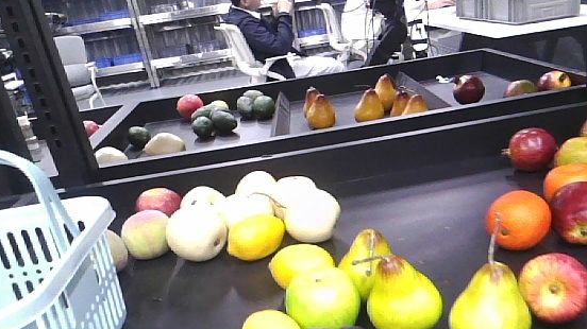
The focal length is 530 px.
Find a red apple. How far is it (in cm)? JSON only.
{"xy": [556, 283], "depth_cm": 51.5}
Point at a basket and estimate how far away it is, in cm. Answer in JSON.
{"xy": [57, 295], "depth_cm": 45.0}
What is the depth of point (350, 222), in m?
0.84
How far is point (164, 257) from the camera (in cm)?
81.8
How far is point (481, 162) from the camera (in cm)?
100.0
